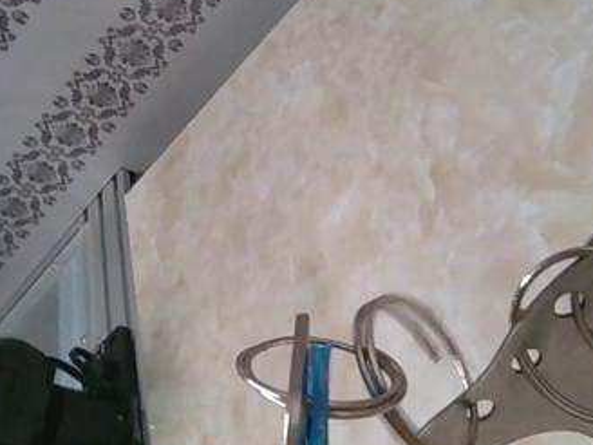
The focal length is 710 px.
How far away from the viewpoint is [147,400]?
58.4 cm

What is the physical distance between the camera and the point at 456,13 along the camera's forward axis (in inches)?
19.40

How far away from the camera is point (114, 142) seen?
773 mm

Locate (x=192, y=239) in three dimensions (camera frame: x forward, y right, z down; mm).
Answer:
(629, -92, 15)

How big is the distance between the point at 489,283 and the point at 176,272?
12.67 inches

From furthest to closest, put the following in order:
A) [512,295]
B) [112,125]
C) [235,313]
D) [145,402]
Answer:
[112,125] → [145,402] → [235,313] → [512,295]

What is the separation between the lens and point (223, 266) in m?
0.58

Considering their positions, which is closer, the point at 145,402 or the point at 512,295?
the point at 512,295

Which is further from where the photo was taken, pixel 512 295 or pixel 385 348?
pixel 385 348

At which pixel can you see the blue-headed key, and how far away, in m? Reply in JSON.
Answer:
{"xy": [311, 424], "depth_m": 0.075}

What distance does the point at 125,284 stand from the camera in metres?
0.69

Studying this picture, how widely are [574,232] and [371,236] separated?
140 mm

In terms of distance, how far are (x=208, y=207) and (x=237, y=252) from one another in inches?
3.03

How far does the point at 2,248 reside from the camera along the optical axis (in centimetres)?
83.6

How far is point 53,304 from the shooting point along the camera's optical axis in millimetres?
791

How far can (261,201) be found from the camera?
574mm

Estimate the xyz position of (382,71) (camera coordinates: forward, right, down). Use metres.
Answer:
(0.526, 0.063, -0.111)
